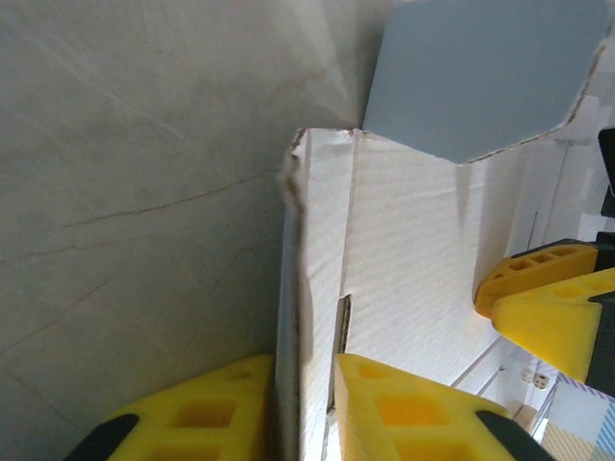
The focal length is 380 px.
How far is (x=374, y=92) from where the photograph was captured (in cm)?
8.9

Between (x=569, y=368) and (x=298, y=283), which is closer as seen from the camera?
(x=298, y=283)

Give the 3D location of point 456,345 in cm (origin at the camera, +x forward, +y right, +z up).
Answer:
(18.8, 7.8, -5.7)

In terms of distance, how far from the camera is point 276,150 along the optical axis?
7.7 cm

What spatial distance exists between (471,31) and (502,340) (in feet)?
0.804

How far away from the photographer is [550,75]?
0.206ft

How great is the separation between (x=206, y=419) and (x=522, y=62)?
0.086 metres

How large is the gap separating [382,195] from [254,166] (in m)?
0.042

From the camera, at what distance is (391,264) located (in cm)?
11.6

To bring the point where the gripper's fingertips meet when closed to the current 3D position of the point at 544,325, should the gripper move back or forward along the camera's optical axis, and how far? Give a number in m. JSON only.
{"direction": "forward", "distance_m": 0.062}

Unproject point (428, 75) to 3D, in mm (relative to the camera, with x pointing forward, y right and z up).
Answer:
(77, 26, 32)

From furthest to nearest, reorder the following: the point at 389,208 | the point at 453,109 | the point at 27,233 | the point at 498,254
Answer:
1. the point at 498,254
2. the point at 389,208
3. the point at 453,109
4. the point at 27,233

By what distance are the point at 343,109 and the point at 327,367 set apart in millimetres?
66

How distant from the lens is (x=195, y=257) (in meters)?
0.070

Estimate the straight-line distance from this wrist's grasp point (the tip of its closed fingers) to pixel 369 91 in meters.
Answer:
0.072

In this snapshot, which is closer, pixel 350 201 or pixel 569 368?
pixel 350 201

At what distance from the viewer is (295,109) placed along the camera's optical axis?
78mm

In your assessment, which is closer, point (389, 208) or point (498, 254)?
point (389, 208)

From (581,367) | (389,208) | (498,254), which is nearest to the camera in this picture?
(389,208)

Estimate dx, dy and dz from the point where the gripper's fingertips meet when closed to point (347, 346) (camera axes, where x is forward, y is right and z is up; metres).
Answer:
(0.017, 0.012, 0.002)

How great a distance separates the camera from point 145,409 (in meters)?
0.065

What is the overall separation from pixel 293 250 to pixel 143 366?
3.7cm

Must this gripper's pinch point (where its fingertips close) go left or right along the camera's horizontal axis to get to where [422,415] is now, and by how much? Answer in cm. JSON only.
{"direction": "right", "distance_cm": 2.2}

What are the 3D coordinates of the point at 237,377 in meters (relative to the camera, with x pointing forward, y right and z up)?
(0.077, -0.013, -0.030)

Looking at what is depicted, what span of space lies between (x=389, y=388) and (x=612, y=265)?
0.178 meters

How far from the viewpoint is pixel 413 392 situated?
2.77 inches

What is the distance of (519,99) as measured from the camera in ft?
0.219
